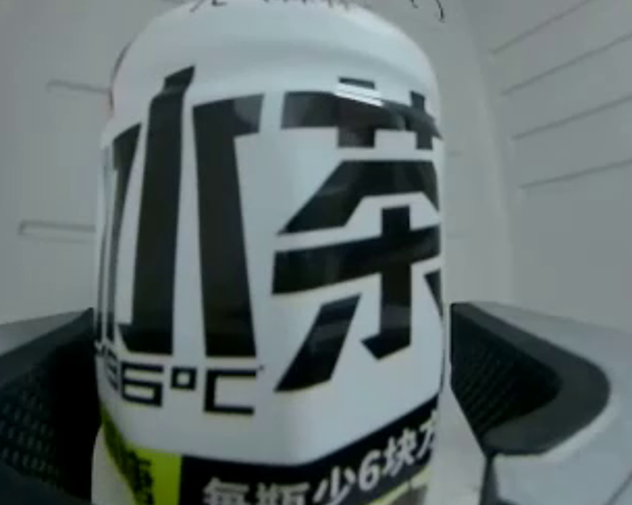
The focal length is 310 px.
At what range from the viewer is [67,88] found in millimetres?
87

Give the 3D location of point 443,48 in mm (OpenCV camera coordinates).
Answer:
(109, -159, 210)

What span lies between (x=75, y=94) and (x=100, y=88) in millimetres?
10

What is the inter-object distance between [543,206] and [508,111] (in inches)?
3.15

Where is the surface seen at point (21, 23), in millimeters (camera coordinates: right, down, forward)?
(-118, -82, 70)

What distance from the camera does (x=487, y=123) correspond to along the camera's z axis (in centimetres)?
22.8

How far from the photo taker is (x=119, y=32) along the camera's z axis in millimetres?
94

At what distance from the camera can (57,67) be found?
83 millimetres

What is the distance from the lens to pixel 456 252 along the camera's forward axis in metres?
0.205

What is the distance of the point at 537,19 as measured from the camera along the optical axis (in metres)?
0.172

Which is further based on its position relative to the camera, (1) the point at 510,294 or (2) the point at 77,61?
(1) the point at 510,294

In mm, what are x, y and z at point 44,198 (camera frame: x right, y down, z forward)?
(-97, -14, 89)

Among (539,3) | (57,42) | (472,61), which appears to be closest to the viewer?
(57,42)

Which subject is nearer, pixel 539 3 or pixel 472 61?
pixel 539 3

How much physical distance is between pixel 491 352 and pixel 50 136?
16.2 centimetres

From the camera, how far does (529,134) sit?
0.670ft

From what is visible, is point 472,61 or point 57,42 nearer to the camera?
point 57,42

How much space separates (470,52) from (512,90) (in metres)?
0.054

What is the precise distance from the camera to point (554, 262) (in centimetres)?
20.6

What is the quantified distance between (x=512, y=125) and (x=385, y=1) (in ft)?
0.458

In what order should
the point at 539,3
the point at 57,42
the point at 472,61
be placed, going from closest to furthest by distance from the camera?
the point at 57,42 < the point at 539,3 < the point at 472,61

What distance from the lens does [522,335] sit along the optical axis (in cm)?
8.0
